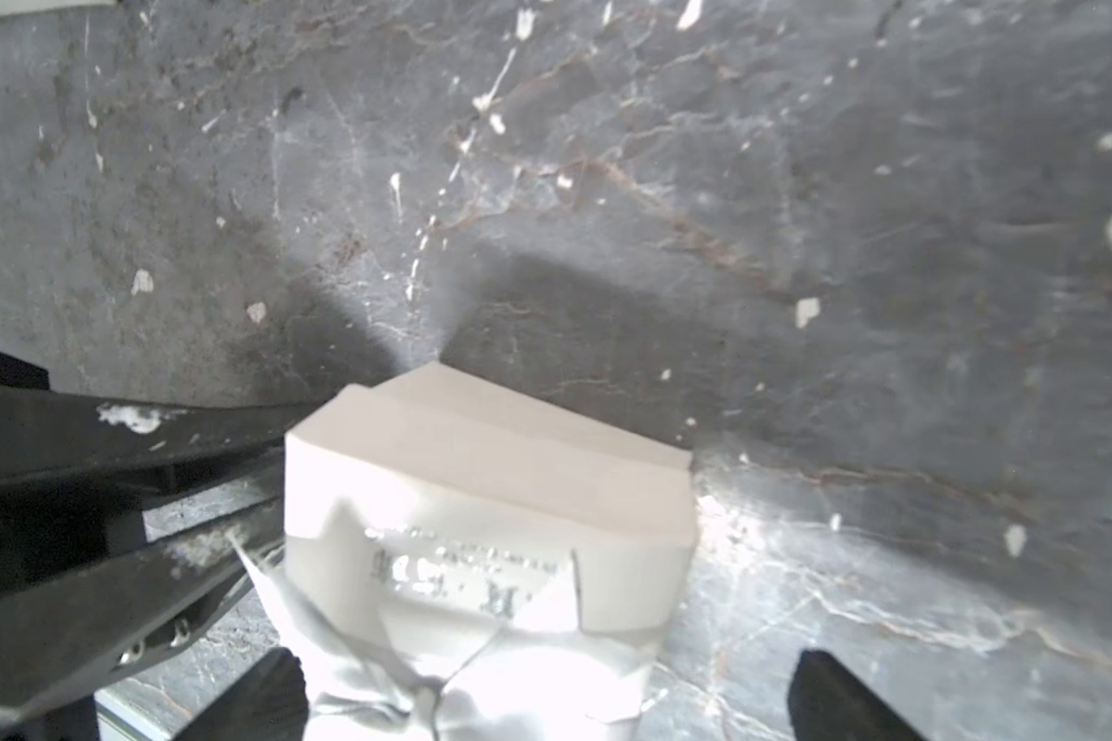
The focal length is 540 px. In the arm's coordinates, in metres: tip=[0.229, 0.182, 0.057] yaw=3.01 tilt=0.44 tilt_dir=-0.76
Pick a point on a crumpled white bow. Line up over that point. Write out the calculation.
Crumpled white bow: at (472, 700)
Going straight down, the gripper lands at: (590, 665)
Offset right in the image ≈ -0.021 m
Offset up in the image ≈ -0.009 m
Image right, in the arm's axes = (cos(yaw), sin(yaw)) = (cos(3.01), sin(3.01)) = (-0.991, 0.131)
Image up, in the arm's axes = (-sin(yaw), cos(yaw)) = (-0.131, -0.991)
Move = offset right × image right + offset up × image up = -0.021 × (-0.991, 0.131) + (-0.009) × (-0.131, -0.991) = (0.022, 0.006) m
Target = tip + move = (0.229, 0.182) + (0.022, 0.006) = (0.251, 0.188) m
Length of the move = √(0.022² + 0.006²) = 0.023 m
Lined up before the move (within 0.02 m)? 0.023 ≥ 0.02, so no
